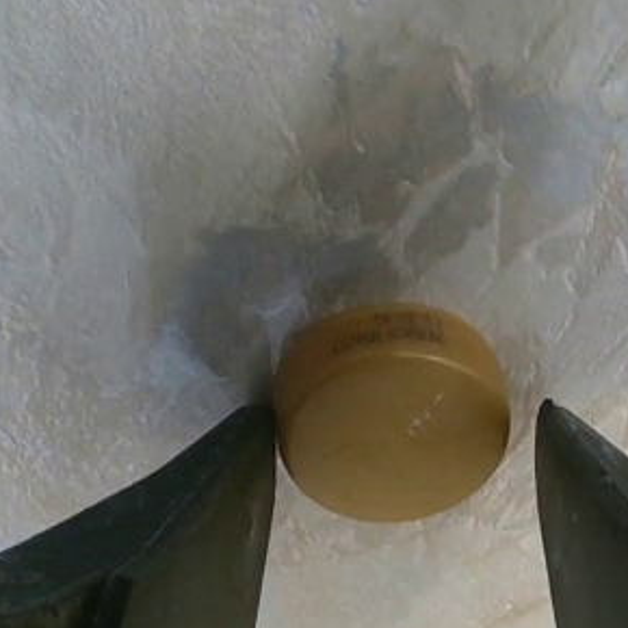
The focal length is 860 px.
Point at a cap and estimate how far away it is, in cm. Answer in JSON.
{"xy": [395, 419], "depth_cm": 13.7}
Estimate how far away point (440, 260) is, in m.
0.137
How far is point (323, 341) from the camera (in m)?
0.138
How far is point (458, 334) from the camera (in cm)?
13.8
